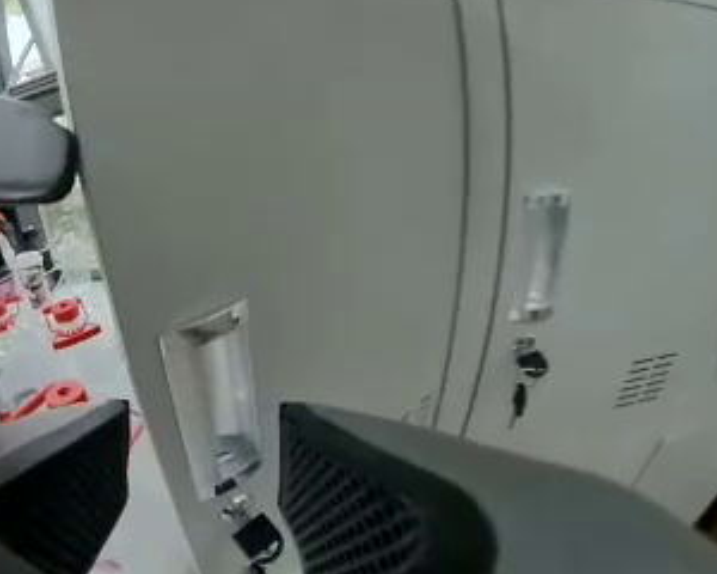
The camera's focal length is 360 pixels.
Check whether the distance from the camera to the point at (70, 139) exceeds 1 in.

yep

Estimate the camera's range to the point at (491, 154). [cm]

about 26.5 cm

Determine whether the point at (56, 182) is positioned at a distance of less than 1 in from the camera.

nope

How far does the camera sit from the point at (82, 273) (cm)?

about 83.9 cm

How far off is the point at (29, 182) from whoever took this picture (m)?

about 0.061 m

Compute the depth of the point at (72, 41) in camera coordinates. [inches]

about 2.7 in

